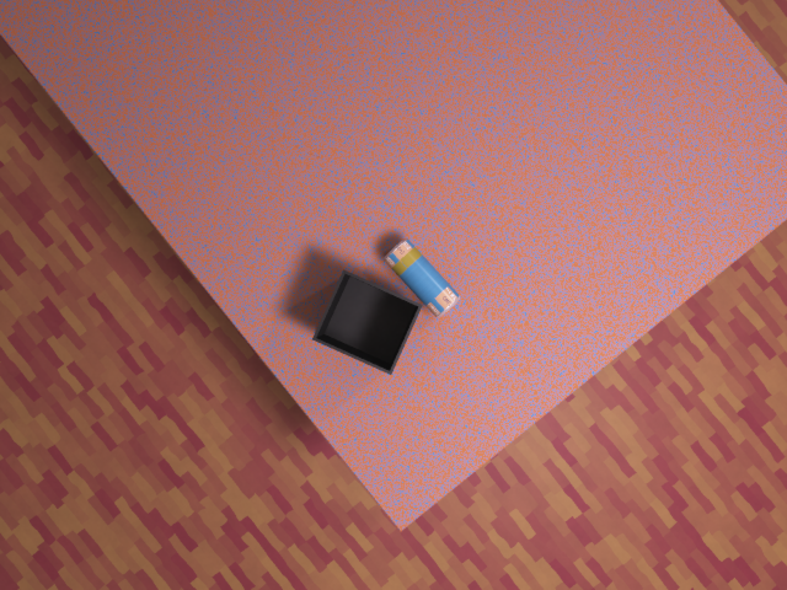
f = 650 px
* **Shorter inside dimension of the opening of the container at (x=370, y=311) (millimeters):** 106 mm
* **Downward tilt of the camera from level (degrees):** 90°
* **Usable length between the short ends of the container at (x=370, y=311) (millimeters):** 121 mm
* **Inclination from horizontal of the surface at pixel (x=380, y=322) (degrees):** 0°
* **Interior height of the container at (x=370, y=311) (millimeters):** 114 mm
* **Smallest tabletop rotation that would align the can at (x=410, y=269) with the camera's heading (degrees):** 41°
